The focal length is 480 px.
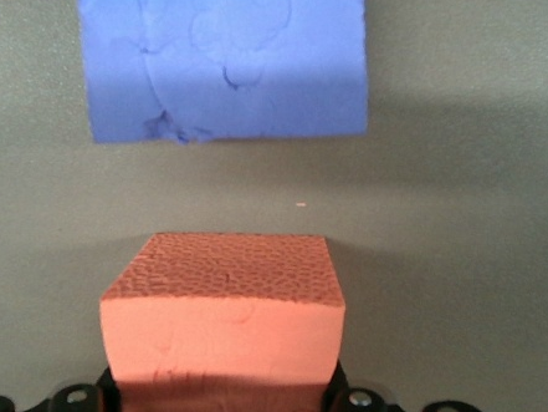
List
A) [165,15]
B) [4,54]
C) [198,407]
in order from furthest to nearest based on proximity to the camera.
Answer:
[4,54] → [198,407] → [165,15]

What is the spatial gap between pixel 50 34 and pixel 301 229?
0.351 ft

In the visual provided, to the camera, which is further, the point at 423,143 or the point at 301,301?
the point at 423,143

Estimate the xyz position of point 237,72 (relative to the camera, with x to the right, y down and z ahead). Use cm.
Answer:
(-0.8, -2.8, 10.2)

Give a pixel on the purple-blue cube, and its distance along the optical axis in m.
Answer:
(225, 10), 0.099 m

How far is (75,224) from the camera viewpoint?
0.169m

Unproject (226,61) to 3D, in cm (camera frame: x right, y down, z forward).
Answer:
(-1.0, -3.1, 10.1)

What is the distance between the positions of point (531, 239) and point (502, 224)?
1.2 centimetres

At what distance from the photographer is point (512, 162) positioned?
0.542ft

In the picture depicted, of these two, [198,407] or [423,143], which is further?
[423,143]

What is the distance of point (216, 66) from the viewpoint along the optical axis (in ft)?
0.333

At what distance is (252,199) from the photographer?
16.7 cm

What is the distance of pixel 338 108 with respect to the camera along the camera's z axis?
10.4cm

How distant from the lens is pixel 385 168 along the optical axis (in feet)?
0.542

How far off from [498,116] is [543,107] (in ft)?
0.049

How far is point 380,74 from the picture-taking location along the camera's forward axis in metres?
0.159

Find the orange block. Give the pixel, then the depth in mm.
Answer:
(219,303), 115 mm

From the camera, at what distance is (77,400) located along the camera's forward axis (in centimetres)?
11.4

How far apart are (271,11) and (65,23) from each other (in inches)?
3.54
